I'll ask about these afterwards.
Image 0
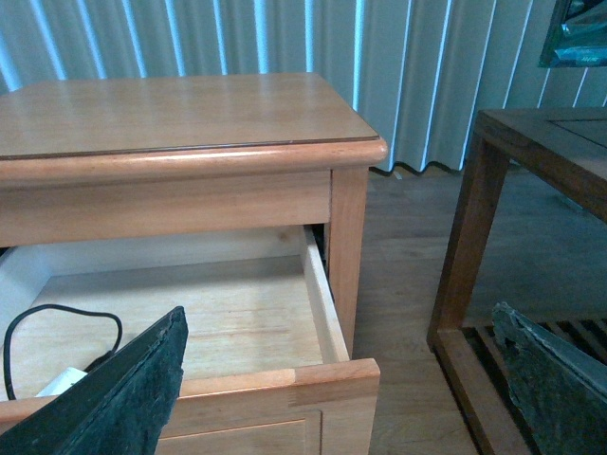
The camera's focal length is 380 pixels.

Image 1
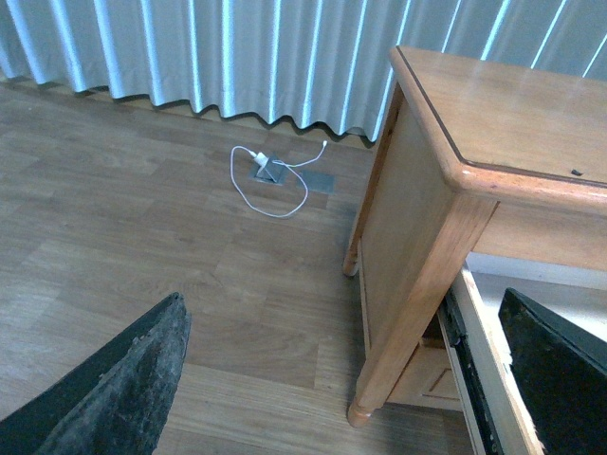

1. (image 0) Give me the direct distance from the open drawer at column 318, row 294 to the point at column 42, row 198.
0.275 metres
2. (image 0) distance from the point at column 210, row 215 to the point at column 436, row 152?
1.414 metres
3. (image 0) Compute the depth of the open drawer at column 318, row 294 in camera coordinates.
0.386 metres
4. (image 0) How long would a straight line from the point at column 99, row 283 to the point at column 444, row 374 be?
0.627 metres
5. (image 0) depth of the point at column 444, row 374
0.729 metres
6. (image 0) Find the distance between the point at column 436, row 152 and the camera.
1.588 metres
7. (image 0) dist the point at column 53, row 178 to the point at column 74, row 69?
1.096 metres
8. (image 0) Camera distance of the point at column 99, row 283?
0.485 metres
